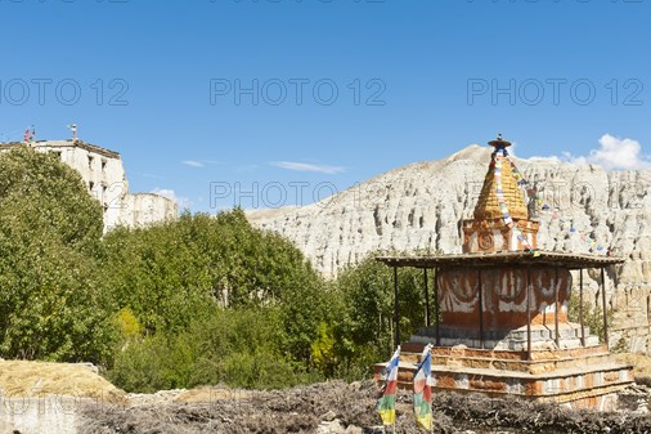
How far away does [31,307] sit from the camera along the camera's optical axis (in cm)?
2504

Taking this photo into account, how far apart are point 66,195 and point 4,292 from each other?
53.9 ft

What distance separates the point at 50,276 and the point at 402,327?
1466 cm

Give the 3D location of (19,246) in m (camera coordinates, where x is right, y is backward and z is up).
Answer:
(-11.48, -26.14, -1.12)

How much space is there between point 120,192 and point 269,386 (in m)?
38.4

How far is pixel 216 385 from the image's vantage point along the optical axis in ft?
80.1

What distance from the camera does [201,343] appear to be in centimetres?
2997

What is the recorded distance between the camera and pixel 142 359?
87.7 ft

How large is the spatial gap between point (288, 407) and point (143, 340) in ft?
59.1

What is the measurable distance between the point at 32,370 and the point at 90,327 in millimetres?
6296

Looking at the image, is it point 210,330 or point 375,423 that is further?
point 210,330

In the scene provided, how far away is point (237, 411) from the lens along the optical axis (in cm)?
1447

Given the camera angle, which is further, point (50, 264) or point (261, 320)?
point (261, 320)

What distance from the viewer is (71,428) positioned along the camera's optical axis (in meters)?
17.6

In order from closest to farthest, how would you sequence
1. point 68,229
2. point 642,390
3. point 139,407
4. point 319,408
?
point 139,407 < point 319,408 < point 642,390 < point 68,229

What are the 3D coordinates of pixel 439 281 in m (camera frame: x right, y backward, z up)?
(4.04, -24.42, -2.28)

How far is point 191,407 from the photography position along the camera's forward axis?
14.0 meters

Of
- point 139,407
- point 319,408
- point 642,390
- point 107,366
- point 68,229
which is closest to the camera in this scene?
point 139,407

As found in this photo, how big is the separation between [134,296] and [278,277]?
8.01 m

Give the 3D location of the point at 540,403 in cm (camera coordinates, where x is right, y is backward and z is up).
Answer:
(466, -1483, -404)

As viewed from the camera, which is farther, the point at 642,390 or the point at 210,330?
the point at 210,330

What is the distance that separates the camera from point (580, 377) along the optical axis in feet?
67.7

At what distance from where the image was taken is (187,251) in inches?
1508
